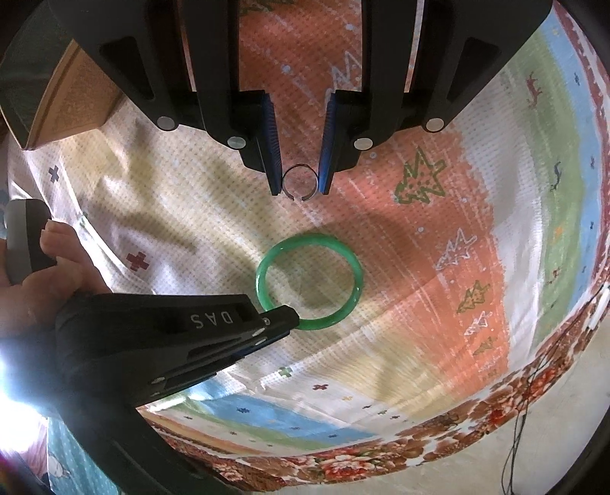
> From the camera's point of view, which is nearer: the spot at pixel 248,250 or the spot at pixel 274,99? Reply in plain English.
In this photo, of the spot at pixel 248,250 and the spot at pixel 274,99, the one closer to the camera is the spot at pixel 274,99.
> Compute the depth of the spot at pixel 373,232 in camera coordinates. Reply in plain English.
Seen from the camera, the spot at pixel 373,232 lies at a depth of 0.143 m.
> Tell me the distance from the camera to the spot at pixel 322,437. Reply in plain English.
Seen from the camera, the spot at pixel 322,437 lies at a depth of 0.361 m.
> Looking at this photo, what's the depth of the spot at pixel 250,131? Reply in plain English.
Looking through the camera, the spot at pixel 250,131 is about 0.070 m away.
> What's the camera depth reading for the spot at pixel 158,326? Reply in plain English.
From the viewpoint of this photo, the spot at pixel 158,326 is 0.056 m away.
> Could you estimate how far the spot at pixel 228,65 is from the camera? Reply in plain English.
From where the picture was taken, the spot at pixel 228,65 is about 0.042 m away.
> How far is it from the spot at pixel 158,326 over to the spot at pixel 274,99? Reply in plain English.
The Euclidean distance from the spot at pixel 158,326 to the spot at pixel 274,99 measures 0.113 m.
